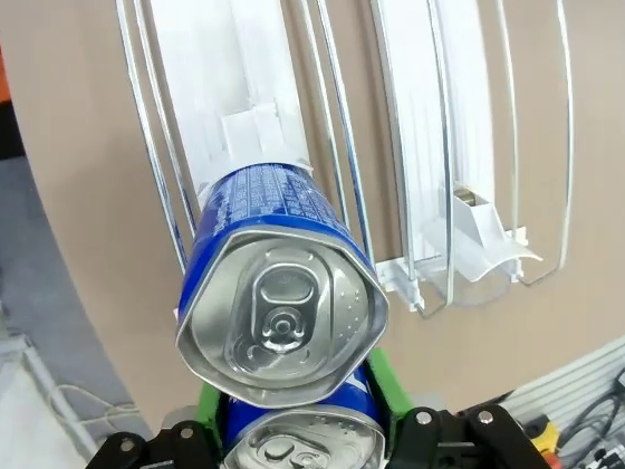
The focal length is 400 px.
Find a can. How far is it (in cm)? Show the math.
Position in the image: (284, 306)
Opposite edges: (181, 352), (350, 235)
Size in the image = √((350 - 181)² + (352 - 235)²) = 206 px
True size ≈ 5.1 cm
Depth = focal length · true size / size in the image = 400 · 5.1 / 206 = 9.9 cm
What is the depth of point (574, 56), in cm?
20.8
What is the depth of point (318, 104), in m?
0.208
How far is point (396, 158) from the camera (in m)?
0.222
